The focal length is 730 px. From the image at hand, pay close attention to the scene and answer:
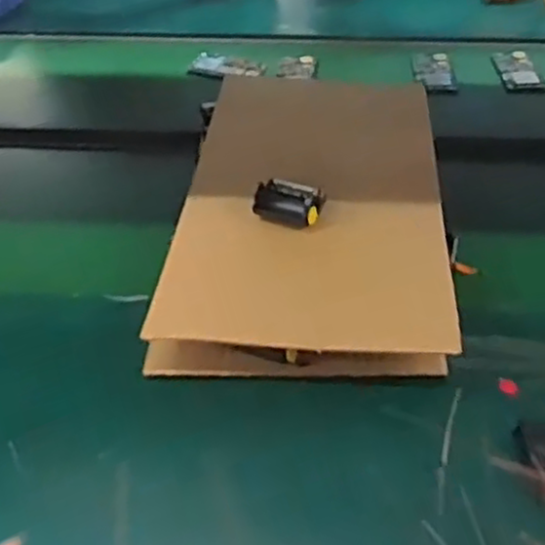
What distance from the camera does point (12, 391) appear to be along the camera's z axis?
0.74 metres

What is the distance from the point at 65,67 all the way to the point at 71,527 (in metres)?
0.80

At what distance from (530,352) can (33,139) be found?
0.75 meters

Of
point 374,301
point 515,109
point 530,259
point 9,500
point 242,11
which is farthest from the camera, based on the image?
point 242,11

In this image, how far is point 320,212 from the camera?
2.671 ft

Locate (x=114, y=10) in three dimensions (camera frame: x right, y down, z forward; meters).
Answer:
(-0.335, -0.557, 1.513)

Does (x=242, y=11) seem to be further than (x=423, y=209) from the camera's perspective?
Yes

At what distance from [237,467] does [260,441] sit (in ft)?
0.10

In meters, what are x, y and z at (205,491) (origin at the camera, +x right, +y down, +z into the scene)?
(-0.061, 0.201, 0.704)

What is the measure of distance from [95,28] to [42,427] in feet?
3.44

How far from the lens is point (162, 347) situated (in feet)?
2.40

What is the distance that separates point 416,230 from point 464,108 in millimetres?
424

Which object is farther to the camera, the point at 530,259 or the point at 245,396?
the point at 530,259

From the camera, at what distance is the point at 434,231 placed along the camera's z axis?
2.615 feet

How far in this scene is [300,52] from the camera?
1.22 metres

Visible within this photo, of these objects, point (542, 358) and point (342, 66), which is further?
point (342, 66)

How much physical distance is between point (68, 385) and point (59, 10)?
1.02 m

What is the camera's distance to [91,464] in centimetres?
71.1

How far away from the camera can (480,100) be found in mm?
1131

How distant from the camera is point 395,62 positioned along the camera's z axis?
118.2 centimetres

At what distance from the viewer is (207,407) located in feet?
2.38

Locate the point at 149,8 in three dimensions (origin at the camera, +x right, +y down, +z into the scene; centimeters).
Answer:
(-26.2, -56.4, 151.7)

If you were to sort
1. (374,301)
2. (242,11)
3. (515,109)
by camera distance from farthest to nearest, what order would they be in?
(242,11), (515,109), (374,301)
